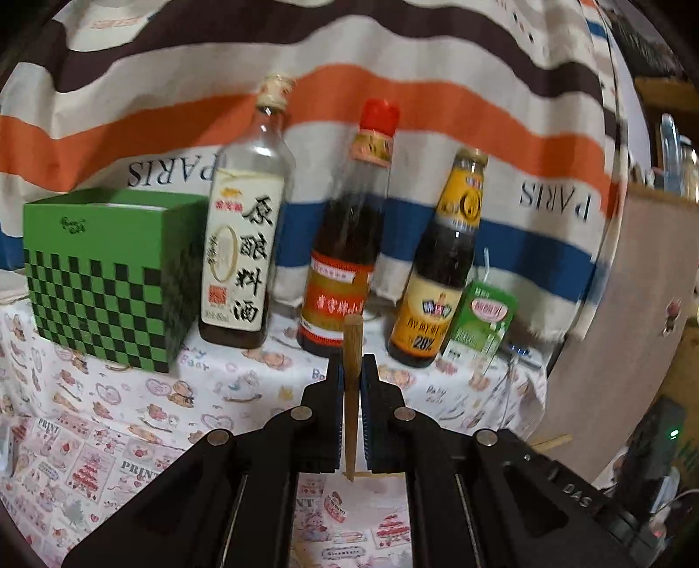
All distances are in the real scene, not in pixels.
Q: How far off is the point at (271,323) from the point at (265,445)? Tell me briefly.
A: roughly 247 mm
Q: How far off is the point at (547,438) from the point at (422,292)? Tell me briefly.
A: roughly 368 mm
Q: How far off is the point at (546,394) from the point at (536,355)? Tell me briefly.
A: roughly 79 mm
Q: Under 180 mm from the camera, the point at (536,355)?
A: Nope.
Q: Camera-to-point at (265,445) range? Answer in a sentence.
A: The depth is 63 mm.
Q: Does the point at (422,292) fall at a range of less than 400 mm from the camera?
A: Yep.
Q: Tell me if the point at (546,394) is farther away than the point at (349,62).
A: Yep.
